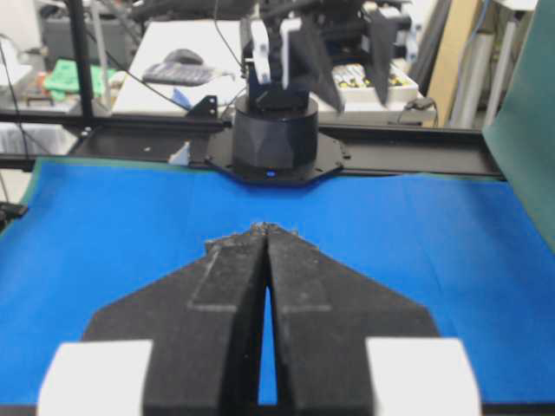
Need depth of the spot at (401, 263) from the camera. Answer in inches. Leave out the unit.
25.6
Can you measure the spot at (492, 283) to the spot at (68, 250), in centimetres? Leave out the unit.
47.3
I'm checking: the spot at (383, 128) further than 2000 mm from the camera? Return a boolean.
false
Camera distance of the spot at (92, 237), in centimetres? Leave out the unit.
65.3
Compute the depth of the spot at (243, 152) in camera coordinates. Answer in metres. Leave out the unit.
0.796
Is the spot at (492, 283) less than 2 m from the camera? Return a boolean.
true
